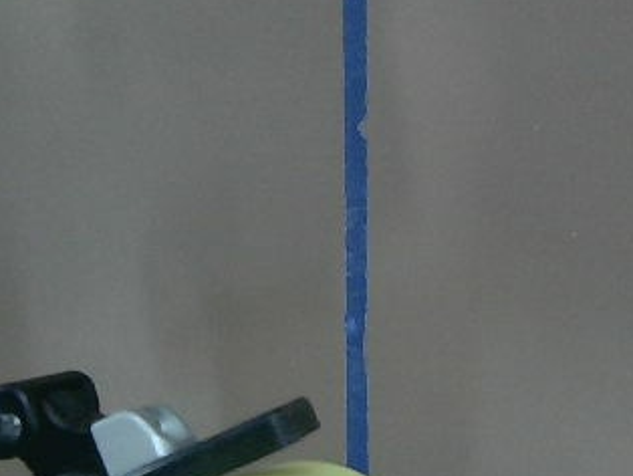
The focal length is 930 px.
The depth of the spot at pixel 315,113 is 15 in.
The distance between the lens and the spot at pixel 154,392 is 17 in.
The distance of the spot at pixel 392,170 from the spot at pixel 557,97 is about 3 in.
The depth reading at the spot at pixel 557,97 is 13 in.
